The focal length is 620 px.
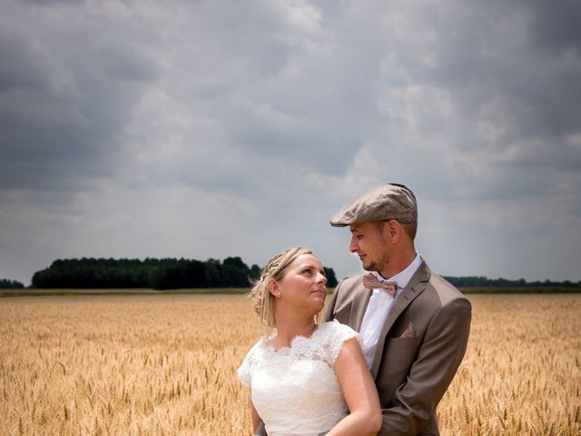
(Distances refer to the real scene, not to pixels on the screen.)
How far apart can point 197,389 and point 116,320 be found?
55.8ft

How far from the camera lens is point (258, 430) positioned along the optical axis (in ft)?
11.6

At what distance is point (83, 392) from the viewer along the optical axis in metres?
6.66

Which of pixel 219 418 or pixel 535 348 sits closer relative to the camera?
pixel 219 418

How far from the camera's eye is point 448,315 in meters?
3.06

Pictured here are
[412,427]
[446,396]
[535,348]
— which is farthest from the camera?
[535,348]

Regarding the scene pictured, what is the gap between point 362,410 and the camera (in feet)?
9.53

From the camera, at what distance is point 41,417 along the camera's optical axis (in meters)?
5.50

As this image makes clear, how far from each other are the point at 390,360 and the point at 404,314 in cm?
24

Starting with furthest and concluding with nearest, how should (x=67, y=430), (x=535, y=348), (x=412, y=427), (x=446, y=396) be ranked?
(x=535, y=348), (x=446, y=396), (x=67, y=430), (x=412, y=427)

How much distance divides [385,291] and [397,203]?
0.51 meters

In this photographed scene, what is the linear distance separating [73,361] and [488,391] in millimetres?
5951

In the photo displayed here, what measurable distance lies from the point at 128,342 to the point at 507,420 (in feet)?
33.4

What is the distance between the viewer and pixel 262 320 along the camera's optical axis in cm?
337

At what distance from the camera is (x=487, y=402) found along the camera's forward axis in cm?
605

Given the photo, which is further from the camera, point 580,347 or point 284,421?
point 580,347

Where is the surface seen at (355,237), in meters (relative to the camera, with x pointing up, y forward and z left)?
(-0.10, 3.30, -0.34)

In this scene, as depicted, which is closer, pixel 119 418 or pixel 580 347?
pixel 119 418

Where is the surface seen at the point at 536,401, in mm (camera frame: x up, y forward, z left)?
(-1806, 6113, -2421)

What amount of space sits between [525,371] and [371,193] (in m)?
6.26

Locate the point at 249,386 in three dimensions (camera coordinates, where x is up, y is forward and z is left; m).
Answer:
(-0.98, 3.62, 0.24)

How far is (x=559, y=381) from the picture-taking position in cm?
803

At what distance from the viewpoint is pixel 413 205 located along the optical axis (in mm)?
3264
